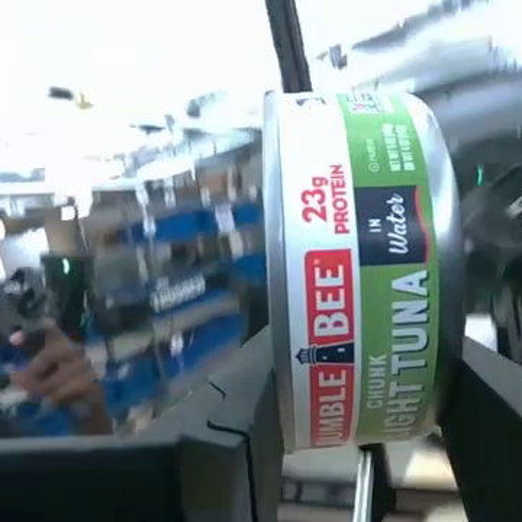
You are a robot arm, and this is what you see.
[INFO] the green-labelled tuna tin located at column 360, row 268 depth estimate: 0.08 m
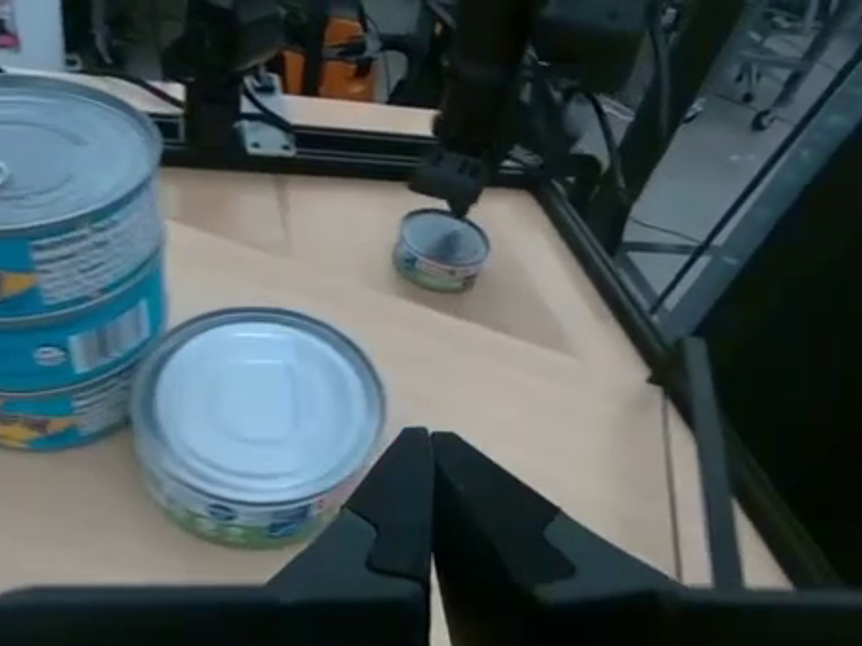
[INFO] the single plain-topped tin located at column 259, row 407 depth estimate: 0.21 m
